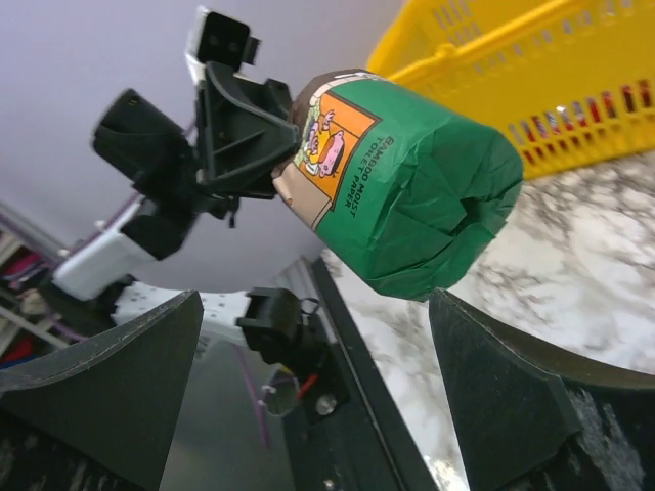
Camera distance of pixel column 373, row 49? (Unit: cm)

The depth is 72.3 cm.

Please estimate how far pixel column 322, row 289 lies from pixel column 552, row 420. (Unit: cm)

That's roughly 67.9 cm.

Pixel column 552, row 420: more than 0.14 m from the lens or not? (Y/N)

N.

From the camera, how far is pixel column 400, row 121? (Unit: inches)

It's about 7.7 in away.

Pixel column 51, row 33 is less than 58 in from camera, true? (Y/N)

Y.

